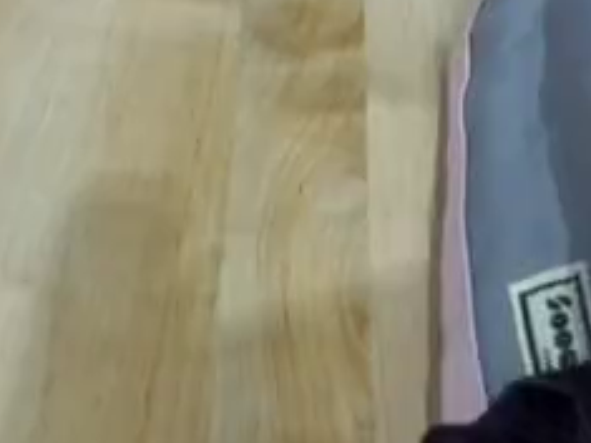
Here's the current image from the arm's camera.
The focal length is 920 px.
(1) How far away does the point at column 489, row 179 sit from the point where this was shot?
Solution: 9.3 inches or so.
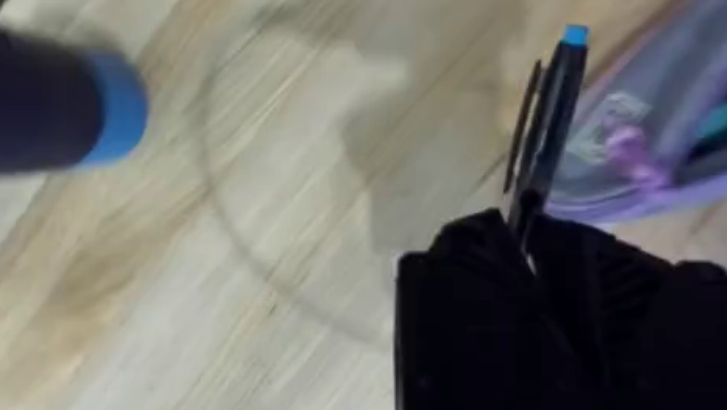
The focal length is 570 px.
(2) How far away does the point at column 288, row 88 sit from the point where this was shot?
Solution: 14.8 inches or so.
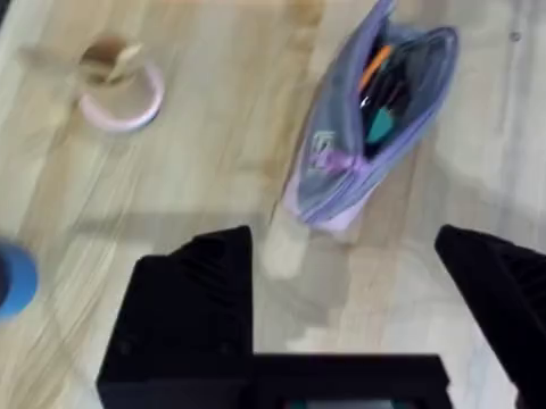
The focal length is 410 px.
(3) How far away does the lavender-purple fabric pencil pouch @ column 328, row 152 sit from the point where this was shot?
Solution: 14.3 inches or so.
